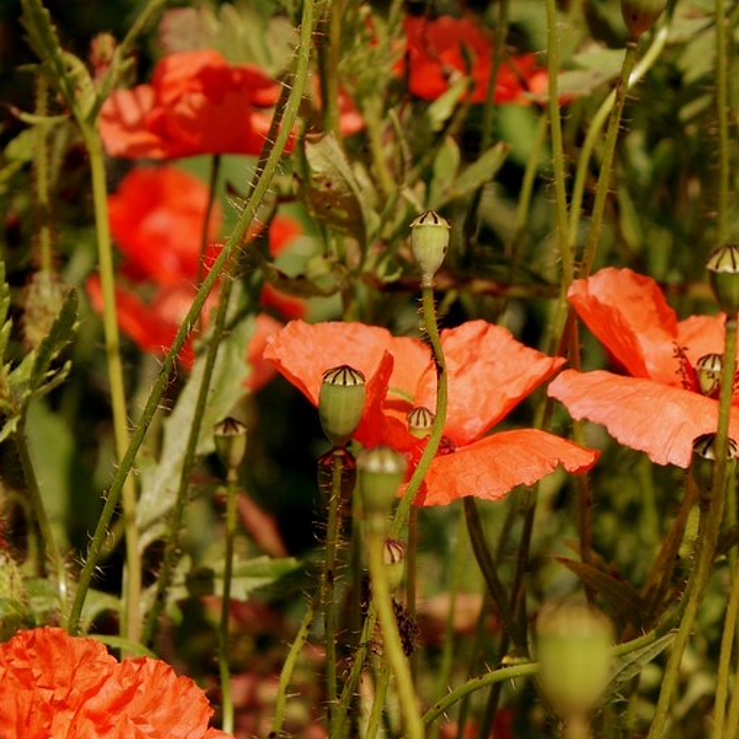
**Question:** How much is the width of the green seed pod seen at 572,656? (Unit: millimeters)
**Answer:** around 11 millimeters

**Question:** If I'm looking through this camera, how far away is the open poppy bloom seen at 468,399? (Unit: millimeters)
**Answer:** around 468 millimeters

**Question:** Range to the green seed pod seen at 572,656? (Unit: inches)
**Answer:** around 13.3 inches

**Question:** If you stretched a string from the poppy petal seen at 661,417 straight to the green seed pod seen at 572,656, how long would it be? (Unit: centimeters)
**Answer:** around 11.1 centimeters

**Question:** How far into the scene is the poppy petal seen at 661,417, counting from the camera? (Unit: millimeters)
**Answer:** around 440 millimeters

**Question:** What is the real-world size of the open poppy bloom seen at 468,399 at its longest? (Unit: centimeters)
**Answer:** around 6.7 centimeters

